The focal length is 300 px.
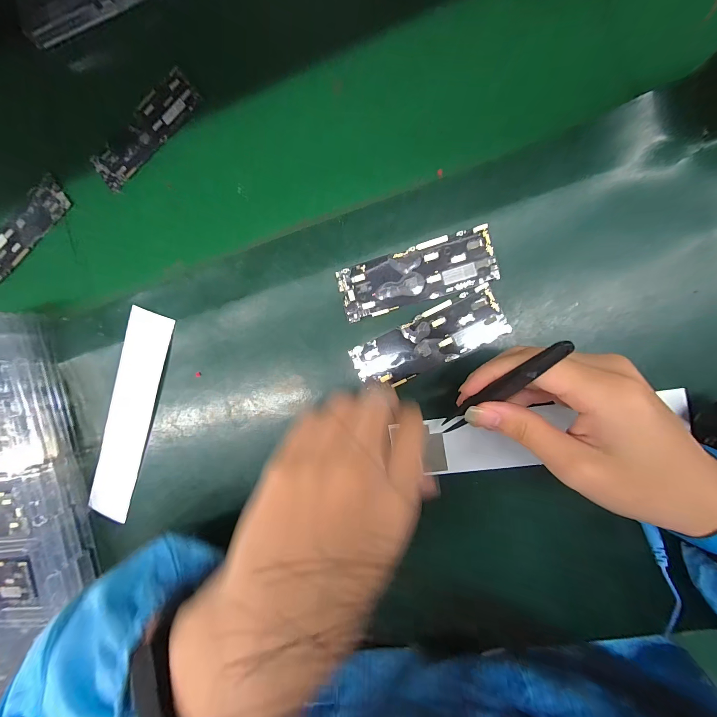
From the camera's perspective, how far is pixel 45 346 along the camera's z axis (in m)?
0.30

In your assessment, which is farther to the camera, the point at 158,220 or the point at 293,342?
the point at 158,220

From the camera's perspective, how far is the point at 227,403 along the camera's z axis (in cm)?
28.5

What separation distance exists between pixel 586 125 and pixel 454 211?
0.11 m

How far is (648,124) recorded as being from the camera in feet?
0.70

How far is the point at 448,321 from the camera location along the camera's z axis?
0.807 feet

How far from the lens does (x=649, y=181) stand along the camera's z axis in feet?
0.72

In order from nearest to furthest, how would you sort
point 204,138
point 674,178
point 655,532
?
point 655,532
point 674,178
point 204,138

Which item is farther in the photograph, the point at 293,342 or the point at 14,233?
the point at 14,233

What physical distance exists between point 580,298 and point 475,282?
8.0 cm

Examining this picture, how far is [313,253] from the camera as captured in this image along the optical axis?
25.8 centimetres

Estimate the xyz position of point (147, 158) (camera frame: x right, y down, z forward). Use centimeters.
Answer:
(-20.1, -19.0, 28.9)

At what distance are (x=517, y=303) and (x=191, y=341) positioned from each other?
0.29 metres

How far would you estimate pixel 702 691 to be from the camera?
219mm

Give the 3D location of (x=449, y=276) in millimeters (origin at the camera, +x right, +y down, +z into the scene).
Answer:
(73, -65, 243)

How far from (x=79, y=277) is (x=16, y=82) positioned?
0.926 ft

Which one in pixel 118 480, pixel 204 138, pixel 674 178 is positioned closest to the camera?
pixel 674 178

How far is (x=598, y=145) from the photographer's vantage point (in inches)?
8.67

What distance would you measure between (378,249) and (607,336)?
188 millimetres

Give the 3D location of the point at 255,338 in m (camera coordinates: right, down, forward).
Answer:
(-0.093, -0.018, 0.276)

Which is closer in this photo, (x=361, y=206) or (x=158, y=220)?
(x=361, y=206)

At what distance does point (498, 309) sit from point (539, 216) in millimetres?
78

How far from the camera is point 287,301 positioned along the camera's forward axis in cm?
26.7
